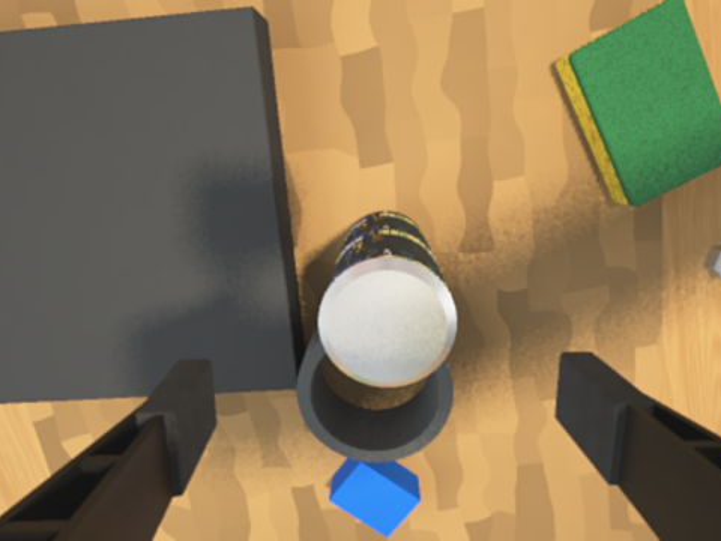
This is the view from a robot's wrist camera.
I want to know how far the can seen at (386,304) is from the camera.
The can seen at (386,304) sits about 18.3 centimeters away.

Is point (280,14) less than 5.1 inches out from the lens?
no

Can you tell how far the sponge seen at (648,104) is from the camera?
26.2 centimeters.

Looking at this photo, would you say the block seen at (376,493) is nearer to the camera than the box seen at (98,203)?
no

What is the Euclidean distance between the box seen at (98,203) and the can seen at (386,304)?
Estimated: 19.1 centimeters.

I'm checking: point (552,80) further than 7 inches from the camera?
yes

